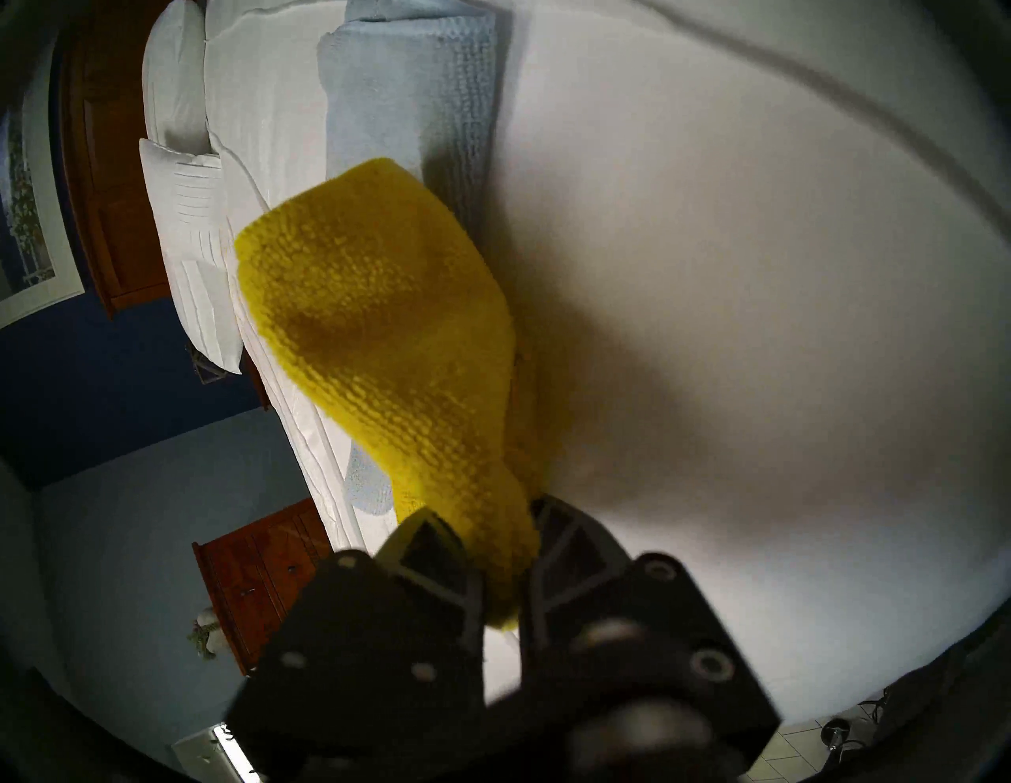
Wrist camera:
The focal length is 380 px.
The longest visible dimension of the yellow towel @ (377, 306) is 94 mm.
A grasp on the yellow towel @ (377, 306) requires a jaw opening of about 50 mm.
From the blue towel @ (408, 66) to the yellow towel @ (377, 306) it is 77 mm.
